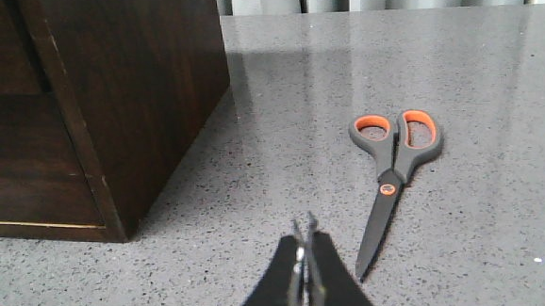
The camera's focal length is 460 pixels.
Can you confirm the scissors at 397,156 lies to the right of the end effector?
yes
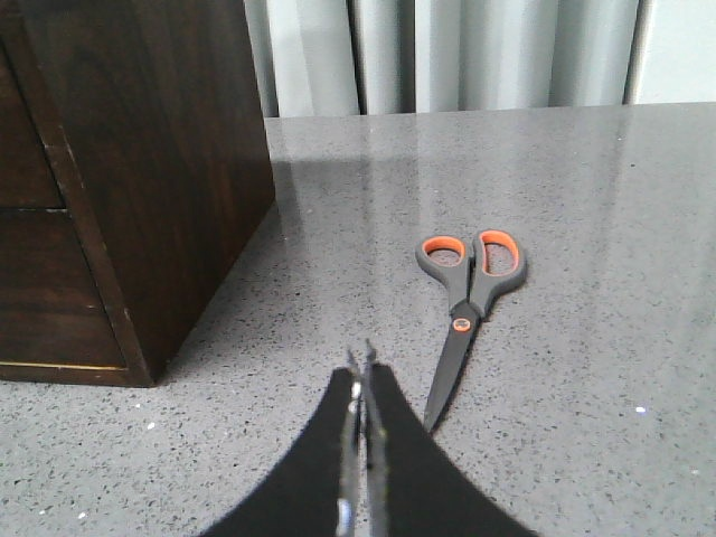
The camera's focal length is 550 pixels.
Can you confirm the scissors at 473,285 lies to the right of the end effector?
yes
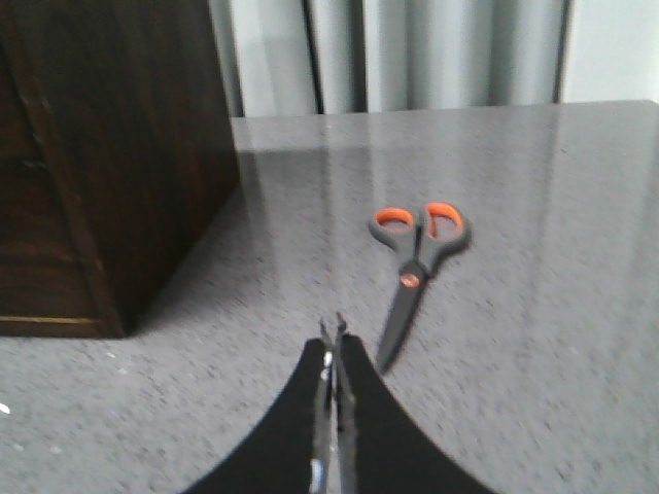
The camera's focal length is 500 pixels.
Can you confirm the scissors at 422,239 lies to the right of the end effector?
yes
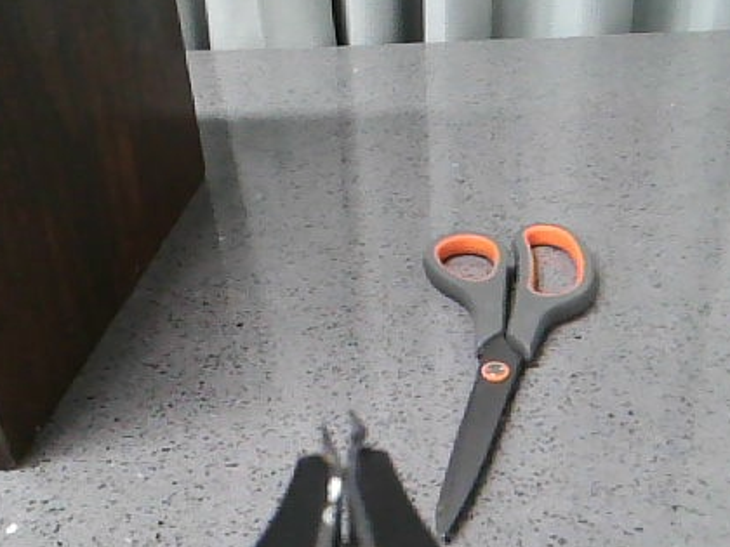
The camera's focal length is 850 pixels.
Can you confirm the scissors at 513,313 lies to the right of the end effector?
yes
